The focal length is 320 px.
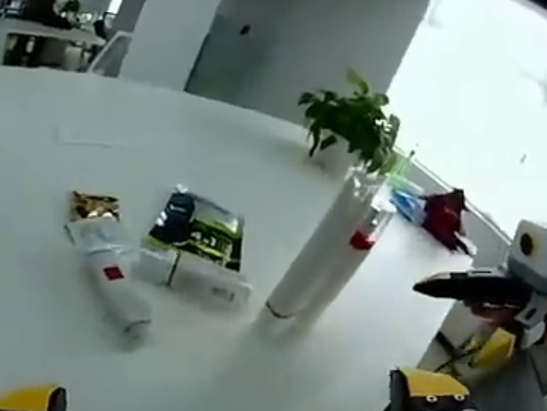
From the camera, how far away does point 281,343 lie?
0.314m

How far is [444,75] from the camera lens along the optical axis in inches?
84.66

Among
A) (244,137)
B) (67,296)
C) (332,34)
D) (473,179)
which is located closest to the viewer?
(67,296)

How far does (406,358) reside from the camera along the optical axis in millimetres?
392

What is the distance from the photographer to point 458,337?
6.530 ft

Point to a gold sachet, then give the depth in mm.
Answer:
(93, 203), 353 mm

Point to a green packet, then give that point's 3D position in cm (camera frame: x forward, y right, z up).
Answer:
[200, 228], at (41.8, -9.6, -3.0)

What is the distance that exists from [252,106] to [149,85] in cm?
228.4

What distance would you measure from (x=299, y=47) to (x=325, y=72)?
41.5 cm

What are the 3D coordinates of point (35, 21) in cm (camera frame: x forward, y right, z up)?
(210.1, -218.3, 189.3)

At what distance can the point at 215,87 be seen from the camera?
3.589 metres

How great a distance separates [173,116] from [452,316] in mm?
2291

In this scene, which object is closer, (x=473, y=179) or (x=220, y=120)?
(x=220, y=120)

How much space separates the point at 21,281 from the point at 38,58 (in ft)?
14.827

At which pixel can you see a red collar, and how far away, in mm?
(362, 237), 302 mm

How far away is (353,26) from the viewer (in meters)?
2.540

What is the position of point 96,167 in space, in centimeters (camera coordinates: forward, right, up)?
(43.3, -26.7, 6.3)

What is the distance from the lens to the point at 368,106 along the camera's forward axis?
1023 mm

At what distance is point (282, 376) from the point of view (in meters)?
0.275

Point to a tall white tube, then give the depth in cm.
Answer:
[315, 258], 27.3 cm

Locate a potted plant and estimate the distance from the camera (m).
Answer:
[352,120], 1.012 m

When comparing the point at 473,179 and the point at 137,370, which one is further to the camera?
the point at 473,179
